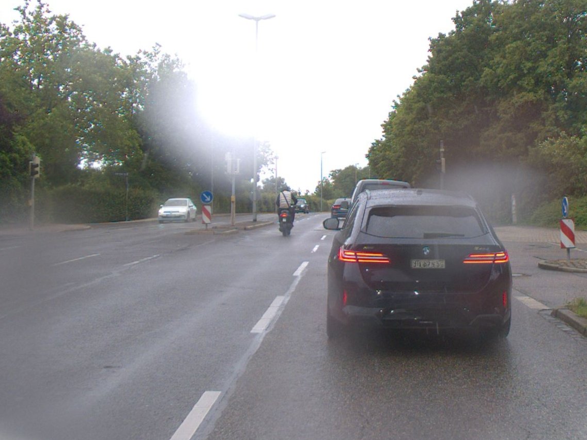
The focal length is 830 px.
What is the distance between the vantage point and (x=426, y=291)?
7.44 m

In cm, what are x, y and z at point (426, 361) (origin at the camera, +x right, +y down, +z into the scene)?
(118, 120, 737)

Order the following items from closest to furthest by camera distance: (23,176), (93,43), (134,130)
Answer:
(23,176) < (93,43) < (134,130)

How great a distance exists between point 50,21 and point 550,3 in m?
35.7

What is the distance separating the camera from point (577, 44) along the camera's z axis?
1788 inches

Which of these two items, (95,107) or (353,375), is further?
(95,107)

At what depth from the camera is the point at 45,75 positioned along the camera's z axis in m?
58.7

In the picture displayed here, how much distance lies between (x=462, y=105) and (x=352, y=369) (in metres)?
47.7

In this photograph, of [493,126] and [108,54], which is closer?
[493,126]

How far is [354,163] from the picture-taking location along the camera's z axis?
7.61 metres

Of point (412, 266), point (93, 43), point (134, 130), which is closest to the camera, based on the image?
point (412, 266)

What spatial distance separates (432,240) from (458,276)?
380 millimetres

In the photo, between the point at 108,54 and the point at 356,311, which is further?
the point at 108,54

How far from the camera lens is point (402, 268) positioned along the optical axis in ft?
24.6

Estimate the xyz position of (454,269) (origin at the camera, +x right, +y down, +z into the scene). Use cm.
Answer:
(145, 43, 743)

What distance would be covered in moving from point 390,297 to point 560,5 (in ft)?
145

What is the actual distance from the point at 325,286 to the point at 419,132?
2029 inches

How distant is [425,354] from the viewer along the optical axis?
24.3 ft

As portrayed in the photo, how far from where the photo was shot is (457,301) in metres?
7.45

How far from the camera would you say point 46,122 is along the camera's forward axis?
5441 cm

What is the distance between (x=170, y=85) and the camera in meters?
68.3

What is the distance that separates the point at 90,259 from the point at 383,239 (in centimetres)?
1195

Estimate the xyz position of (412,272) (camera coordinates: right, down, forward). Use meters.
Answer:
(1.06, 0.45, 7.45)
